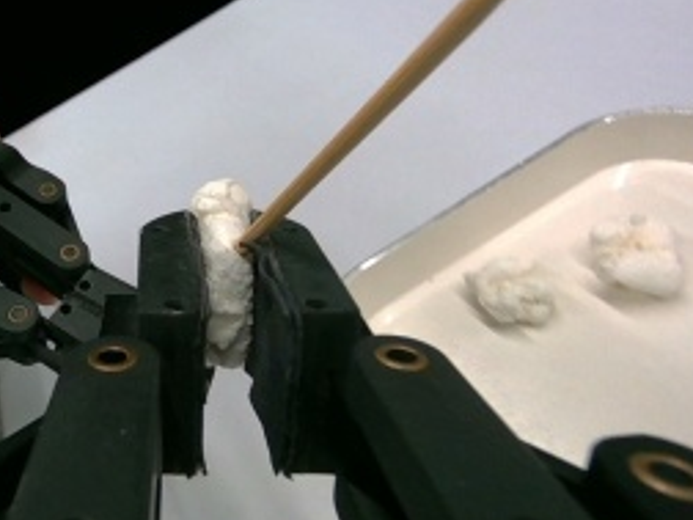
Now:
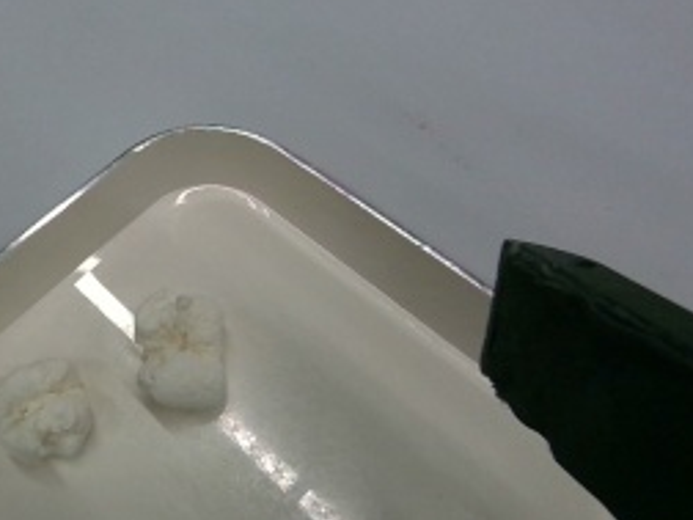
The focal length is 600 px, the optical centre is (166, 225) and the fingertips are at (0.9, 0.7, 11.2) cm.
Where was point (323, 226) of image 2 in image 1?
out of view
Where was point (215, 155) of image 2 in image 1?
[659, 134]
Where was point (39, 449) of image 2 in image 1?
[517, 308]
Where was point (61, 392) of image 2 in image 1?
[531, 276]
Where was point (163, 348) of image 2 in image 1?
[619, 250]
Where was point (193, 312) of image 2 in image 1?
[648, 226]
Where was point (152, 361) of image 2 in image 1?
[611, 256]
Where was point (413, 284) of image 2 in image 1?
out of view
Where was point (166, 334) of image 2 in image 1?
[621, 242]
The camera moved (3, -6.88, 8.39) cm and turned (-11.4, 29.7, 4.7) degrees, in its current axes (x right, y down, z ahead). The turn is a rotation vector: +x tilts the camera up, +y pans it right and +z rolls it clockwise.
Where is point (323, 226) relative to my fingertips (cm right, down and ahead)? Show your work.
Match in image 1: out of view, so can't triangulate
Depth ≈ 15.5 cm
Right of the camera = (x − centre x) × depth ÷ focal length = (323 − 166) × 15.5 ÷ 600 = 4.1 cm
Down from the camera = (y − centre y) × depth ÷ focal length = (226 − 225) × 15.5 ÷ 600 = 0.0 cm
Offset = (right, down, depth) − fingertips = (4.1, 0.0, 15.5) − (0.9, 0.7, 11.2) = (3.2, -0.7, 4.3) cm
Between the fingers? no
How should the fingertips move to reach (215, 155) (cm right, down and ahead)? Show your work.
Match in image 1: (659, 134)
Lens distortion: small
Corrected for the turn = (659, 134) rotated by (11.4, -29.7, -4.7) degrees = (269, 17)
Parallax in y = 17 − 155 = -138 px
Pixels from centre = 17 − 225 = -208 px
Depth = (focal length × move down − pixels from centre × move ahead) ÷ parallax = (600 × (-6.88) − (-208) × 8.39) ÷ (-138) = (-4128 − (-1745.12)) ÷ (-138) = -2382.88 ÷ (-138) = 17.3 cm
Right of the camera = (x − centre x) × depth ÷ focal length = (215 − 166) × 17.3 ÷ 600 = 1.4 cm
Down from the camera = (y − centre y) × depth ÷ focal length = (155 − 225) × 17.3 ÷ 600 = -2.0 cm
Offset = (right, down, depth) − fingertips = (1.4, -2.0, 17.3) − (0.9, 0.7, 11.2) = (0.5, -2.7, 6.1) cm
Between the fingers? no
